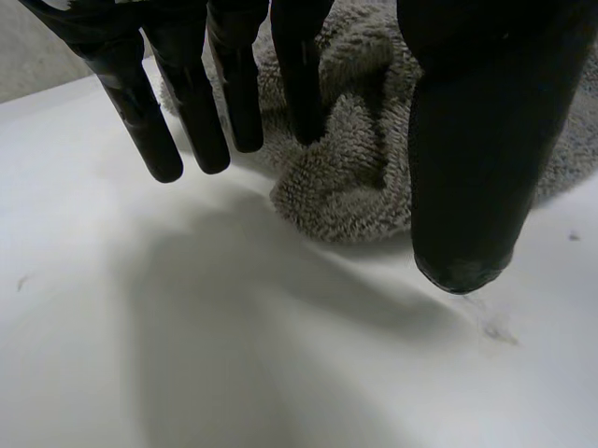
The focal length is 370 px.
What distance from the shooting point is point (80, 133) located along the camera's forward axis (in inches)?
13.50

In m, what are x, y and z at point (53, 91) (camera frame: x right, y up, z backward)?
(-0.354, 0.196, -0.522)

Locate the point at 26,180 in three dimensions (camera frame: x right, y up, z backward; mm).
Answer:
(-208, 36, -277)

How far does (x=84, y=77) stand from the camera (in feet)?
1.87

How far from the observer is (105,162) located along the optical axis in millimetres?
286

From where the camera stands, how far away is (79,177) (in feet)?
0.89

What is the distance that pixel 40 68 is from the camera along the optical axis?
0.55 m

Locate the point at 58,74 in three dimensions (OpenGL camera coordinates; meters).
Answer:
(-0.373, 0.237, -0.562)

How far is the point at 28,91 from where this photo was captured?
547 mm

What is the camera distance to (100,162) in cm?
28.7

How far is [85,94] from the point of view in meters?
0.46

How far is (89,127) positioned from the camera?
13.93 inches
